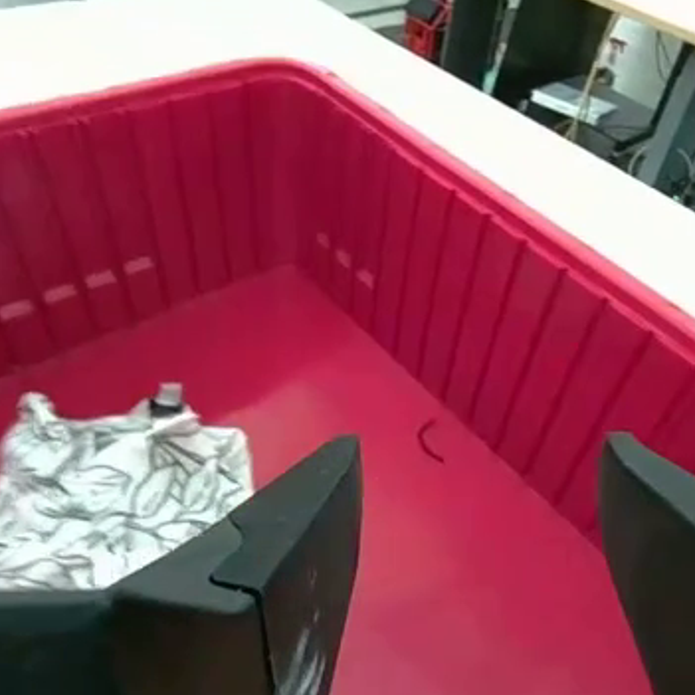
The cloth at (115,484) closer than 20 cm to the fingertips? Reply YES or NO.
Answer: NO
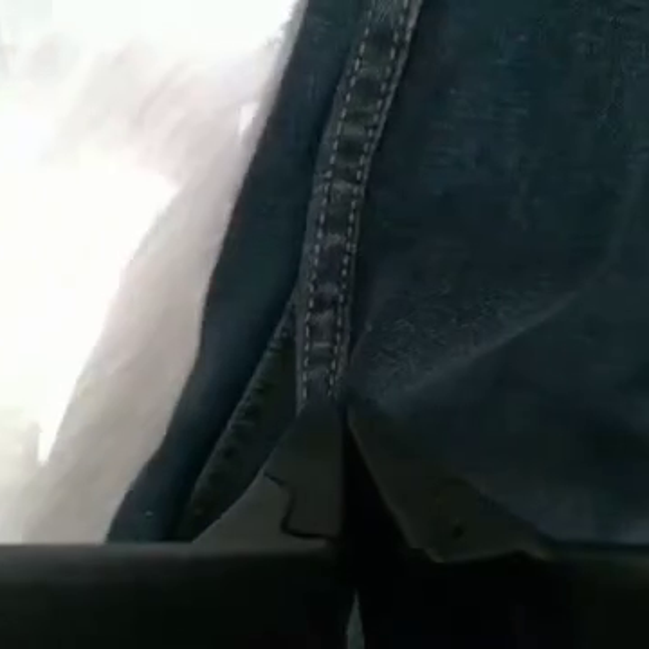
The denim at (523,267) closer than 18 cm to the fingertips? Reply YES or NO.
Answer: YES
